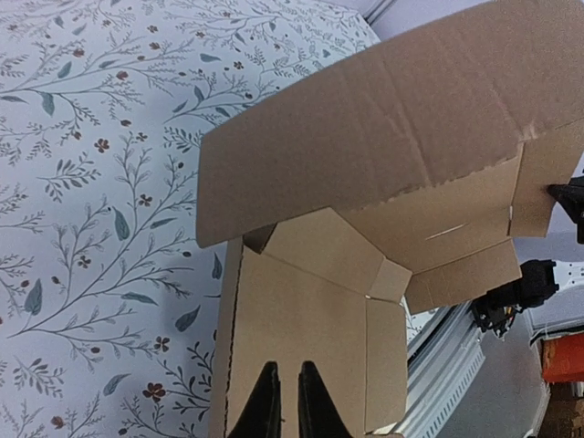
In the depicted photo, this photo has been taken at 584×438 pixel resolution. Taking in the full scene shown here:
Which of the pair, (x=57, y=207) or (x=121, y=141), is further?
(x=121, y=141)

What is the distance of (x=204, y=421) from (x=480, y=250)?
0.39 metres

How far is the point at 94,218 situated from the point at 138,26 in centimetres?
29.3

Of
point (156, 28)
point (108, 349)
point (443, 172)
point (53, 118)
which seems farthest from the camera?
point (156, 28)

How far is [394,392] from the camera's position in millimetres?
330

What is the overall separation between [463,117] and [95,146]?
326 mm

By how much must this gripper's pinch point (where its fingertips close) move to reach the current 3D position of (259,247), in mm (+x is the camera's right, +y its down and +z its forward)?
(-20, -30, 115)

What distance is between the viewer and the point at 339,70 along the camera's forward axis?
0.354 feet

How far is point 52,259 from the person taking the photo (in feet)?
0.73

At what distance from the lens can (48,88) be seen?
0.27 meters

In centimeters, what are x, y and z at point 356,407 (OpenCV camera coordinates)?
(7.7, 22.3, 30.6)

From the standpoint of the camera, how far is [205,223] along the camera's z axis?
0.14m

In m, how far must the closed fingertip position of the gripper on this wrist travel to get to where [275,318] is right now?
0.12

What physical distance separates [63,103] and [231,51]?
0.845ft

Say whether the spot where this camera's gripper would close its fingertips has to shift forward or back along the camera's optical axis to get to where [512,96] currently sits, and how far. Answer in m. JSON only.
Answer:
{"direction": "back", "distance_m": 0.017}

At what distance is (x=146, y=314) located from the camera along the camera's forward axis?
0.831 feet

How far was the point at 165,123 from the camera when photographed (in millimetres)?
330

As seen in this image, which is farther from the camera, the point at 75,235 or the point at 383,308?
the point at 383,308

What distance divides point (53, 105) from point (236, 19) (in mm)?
338

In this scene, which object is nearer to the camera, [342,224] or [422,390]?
[342,224]

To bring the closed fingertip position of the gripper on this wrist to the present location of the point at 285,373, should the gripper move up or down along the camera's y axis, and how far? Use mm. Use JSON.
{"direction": "down", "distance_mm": 72}

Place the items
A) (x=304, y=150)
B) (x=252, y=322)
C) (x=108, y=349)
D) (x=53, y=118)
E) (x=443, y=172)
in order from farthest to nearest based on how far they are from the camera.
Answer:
(x=53, y=118)
(x=108, y=349)
(x=252, y=322)
(x=304, y=150)
(x=443, y=172)

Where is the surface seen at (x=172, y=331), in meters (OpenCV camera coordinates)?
(-0.108, 0.108, 0.259)

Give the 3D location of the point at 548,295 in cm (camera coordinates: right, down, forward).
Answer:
(47.7, 14.9, 42.1)

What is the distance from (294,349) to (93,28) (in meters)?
0.46

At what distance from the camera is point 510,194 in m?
0.27

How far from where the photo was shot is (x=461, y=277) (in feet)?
1.24
